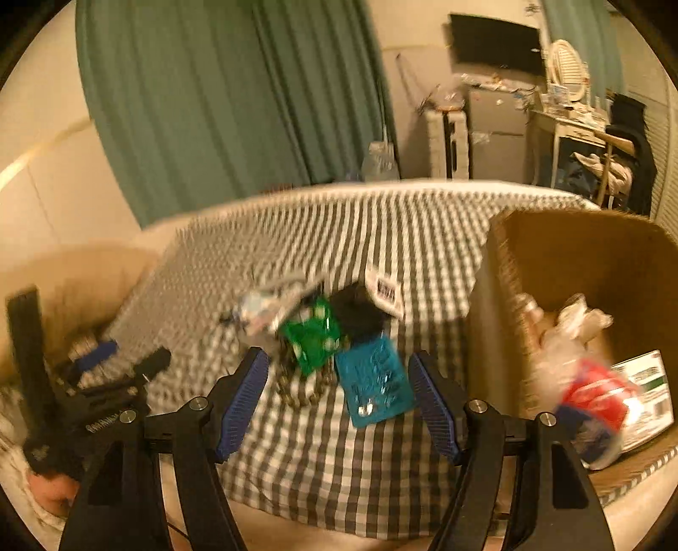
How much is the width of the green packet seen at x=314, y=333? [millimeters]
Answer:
59 millimeters.
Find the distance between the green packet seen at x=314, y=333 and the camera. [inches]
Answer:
11.4 inches.
